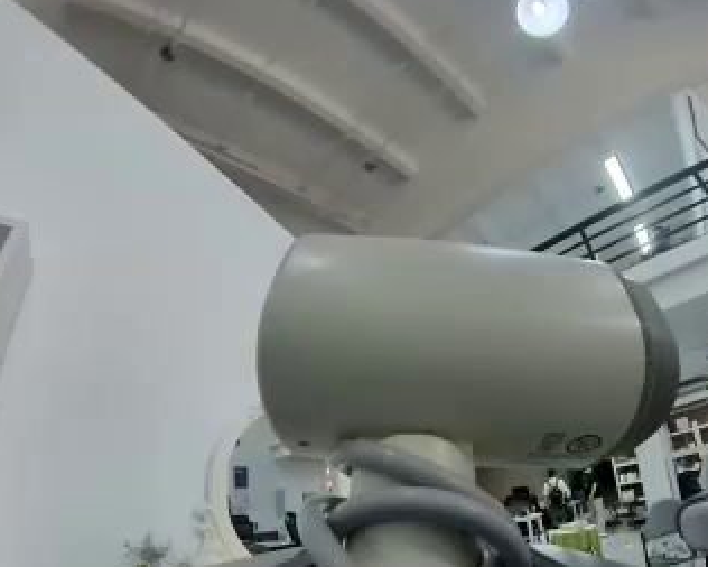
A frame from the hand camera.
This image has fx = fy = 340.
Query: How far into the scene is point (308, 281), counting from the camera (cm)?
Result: 9.7 cm.
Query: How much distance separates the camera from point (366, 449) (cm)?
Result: 8.4 cm.
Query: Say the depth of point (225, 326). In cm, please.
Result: 128.5 cm.
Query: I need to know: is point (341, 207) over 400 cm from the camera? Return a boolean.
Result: True
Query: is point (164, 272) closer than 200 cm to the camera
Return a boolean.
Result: True
